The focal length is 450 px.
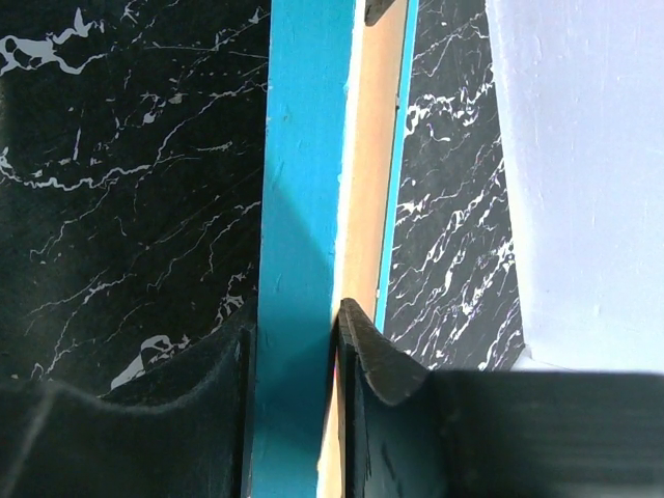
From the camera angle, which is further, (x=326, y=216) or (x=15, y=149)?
(x=15, y=149)

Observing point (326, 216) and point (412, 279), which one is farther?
point (412, 279)

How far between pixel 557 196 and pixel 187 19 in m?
0.544

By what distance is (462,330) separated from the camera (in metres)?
0.638

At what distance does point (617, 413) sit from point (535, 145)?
64.1 cm

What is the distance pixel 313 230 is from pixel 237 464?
55 mm

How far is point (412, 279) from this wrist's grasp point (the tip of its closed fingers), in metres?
0.382

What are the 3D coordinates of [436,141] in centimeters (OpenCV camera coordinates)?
(11.4, -11.7, 49.4)

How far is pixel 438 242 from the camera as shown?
0.539 m

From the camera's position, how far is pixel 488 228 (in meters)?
0.630

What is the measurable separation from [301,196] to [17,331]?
0.713 ft

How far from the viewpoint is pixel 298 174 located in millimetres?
111

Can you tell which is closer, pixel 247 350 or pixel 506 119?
pixel 247 350

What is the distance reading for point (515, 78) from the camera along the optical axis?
56.4cm

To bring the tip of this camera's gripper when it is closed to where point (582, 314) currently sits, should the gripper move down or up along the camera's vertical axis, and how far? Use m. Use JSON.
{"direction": "down", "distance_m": 0.089}

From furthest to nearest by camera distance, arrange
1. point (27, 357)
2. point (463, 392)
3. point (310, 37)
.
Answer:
point (27, 357), point (310, 37), point (463, 392)

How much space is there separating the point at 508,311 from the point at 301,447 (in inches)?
27.59

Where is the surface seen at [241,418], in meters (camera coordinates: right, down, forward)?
(-0.020, 0.038, 0.099)

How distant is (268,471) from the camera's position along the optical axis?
0.386 feet

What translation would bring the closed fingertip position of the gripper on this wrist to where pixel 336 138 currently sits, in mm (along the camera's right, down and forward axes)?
(12, -46, -40)

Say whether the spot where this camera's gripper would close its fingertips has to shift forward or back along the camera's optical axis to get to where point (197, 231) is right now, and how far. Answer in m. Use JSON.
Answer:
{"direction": "forward", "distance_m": 0.159}

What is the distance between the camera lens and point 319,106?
108mm

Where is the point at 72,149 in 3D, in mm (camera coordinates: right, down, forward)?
(-143, -54, 243)

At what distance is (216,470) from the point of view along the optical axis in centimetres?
7.4

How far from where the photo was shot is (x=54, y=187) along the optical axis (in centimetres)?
24.0

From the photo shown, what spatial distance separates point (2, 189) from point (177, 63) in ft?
0.401

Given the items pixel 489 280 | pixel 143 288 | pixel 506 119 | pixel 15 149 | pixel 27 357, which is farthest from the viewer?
pixel 489 280
